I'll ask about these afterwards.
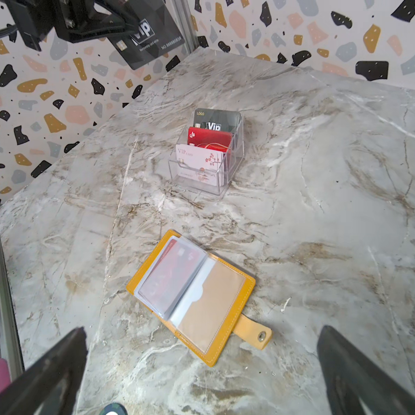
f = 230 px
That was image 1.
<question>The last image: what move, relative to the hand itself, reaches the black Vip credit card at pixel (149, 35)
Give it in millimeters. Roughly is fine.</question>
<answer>Estimate: 52 millimeters to the left, 126 millimeters up and 231 millimeters forward.</answer>
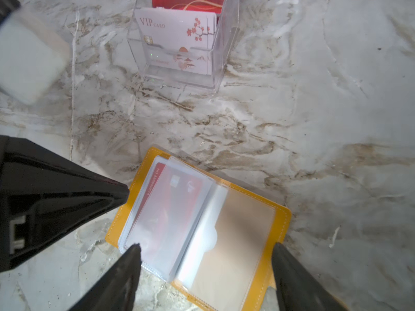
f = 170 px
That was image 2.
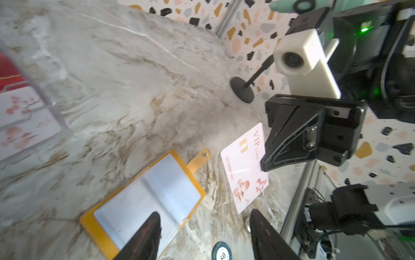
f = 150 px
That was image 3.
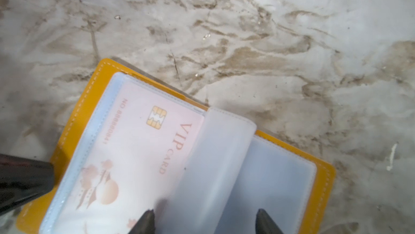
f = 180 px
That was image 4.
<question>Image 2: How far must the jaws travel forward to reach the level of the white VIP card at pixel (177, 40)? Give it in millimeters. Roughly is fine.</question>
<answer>Roughly 159 millimeters ahead of the tips.</answer>
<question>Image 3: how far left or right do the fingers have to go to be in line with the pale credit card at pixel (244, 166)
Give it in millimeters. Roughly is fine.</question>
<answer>That's 42 millimeters to the right.</answer>
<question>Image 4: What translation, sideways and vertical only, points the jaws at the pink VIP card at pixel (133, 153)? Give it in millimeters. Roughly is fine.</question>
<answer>Roughly 40 millimeters to the left and 24 millimeters up.</answer>
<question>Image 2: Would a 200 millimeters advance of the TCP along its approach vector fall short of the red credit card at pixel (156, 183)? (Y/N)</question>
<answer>N</answer>
